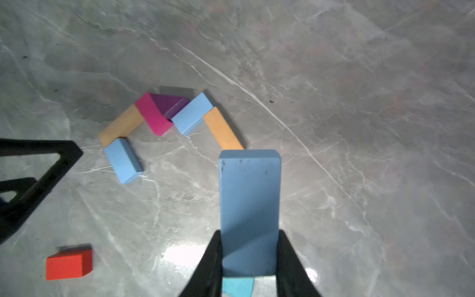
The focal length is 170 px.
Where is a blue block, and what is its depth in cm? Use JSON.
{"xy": [249, 169], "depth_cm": 7.4}
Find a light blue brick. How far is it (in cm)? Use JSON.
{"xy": [187, 120], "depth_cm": 24.6}
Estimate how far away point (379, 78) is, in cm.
23.0
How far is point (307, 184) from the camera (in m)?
0.229
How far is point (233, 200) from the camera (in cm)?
7.7
